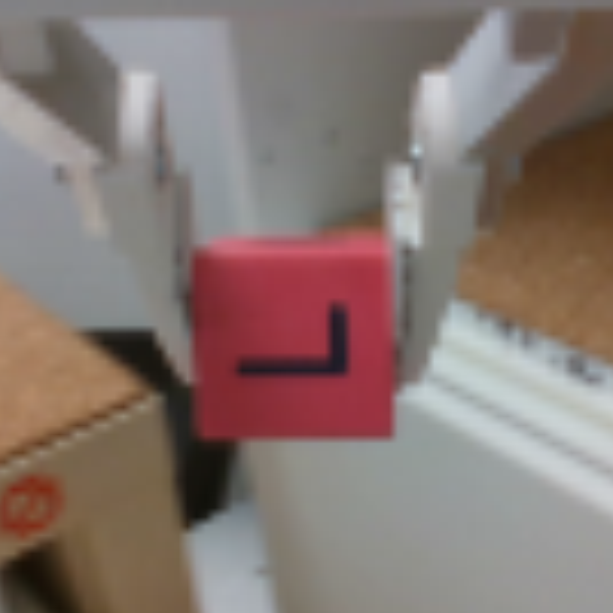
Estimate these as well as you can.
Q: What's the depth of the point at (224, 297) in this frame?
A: 7.3 in
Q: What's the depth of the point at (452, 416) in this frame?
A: 12.0 in
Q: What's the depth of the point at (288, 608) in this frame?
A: 18.3 in
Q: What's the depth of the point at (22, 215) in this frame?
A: 47.0 in
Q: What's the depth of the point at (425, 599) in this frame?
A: 14.0 in
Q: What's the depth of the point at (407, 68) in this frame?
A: 16.2 in
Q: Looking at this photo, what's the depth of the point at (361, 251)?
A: 7.3 in
